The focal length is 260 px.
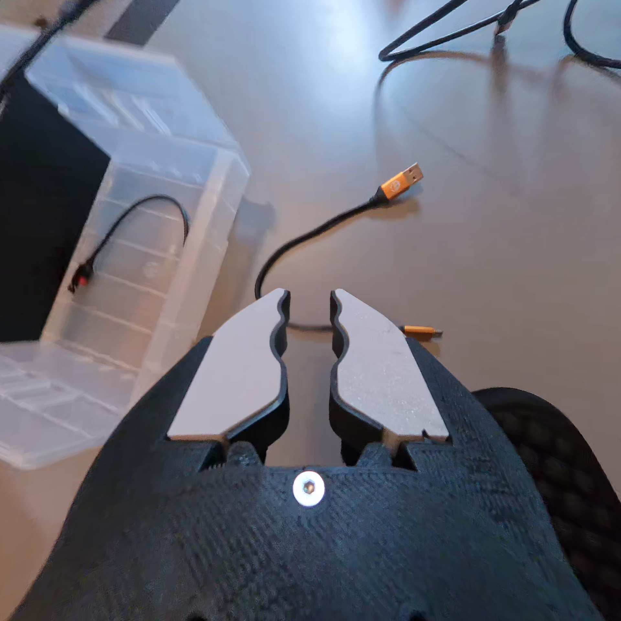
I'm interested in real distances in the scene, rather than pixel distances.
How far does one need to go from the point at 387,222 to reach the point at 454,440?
18.5 cm

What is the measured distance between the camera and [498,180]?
0.666ft

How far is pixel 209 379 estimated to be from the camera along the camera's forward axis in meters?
0.08

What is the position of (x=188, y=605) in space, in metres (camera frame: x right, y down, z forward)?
(-0.017, 0.042, 0.037)

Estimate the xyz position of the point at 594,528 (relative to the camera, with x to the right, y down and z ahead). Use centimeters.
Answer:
(17.1, 13.1, 15.7)

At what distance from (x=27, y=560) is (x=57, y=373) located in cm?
18.2

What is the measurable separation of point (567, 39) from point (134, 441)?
369 millimetres

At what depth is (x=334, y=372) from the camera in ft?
0.26

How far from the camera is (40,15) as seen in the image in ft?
0.94

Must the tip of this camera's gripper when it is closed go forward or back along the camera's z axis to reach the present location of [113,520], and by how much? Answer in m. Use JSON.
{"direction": "back", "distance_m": 0.096}

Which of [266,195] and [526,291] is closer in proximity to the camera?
[526,291]

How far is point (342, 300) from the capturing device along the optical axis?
0.379 ft

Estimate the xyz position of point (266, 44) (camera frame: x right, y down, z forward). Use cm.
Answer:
(-4.1, -24.8, 24.3)

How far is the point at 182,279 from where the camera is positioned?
0.584 ft

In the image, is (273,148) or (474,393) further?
(273,148)

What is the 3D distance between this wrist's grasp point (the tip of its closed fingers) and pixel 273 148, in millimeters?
165

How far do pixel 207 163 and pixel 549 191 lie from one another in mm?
263

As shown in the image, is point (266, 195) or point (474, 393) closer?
point (474, 393)

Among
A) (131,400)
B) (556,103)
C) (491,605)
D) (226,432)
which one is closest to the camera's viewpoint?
(491,605)

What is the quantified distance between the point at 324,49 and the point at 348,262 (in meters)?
0.20

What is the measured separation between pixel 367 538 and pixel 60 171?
311mm

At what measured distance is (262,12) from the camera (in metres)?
0.25

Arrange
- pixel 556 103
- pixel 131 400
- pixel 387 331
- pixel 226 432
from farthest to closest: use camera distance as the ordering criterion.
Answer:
pixel 556 103, pixel 131 400, pixel 387 331, pixel 226 432

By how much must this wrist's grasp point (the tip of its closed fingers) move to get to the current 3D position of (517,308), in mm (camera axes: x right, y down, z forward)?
(154, 8, 49)

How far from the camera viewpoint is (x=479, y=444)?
62 millimetres

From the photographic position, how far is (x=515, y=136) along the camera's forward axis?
0.20m

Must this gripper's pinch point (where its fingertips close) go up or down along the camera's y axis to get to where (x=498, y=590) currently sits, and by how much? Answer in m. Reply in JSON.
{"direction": "down", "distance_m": 0.051}
